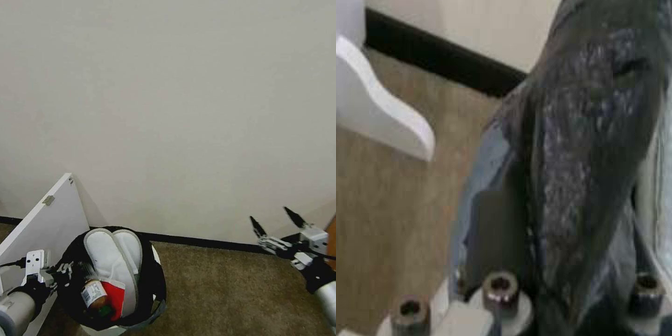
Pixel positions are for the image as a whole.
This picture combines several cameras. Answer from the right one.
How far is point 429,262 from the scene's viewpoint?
1.781 ft

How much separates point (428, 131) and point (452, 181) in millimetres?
58

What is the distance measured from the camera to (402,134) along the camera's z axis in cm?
57.6

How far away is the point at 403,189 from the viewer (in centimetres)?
57.3

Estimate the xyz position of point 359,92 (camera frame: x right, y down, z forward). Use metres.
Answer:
(-0.174, -0.068, 0.546)

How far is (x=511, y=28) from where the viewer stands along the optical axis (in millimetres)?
600

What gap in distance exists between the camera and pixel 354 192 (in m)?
0.551

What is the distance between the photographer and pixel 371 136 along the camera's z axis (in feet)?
1.918

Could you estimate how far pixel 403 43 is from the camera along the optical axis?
0.638 metres

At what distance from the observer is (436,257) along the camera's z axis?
1.803ft

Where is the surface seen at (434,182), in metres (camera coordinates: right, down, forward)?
(-0.091, 0.014, 0.590)

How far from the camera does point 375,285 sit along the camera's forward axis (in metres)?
0.513

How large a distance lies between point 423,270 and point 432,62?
234mm

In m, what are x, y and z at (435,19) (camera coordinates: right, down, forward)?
(-0.093, -0.150, 0.614)
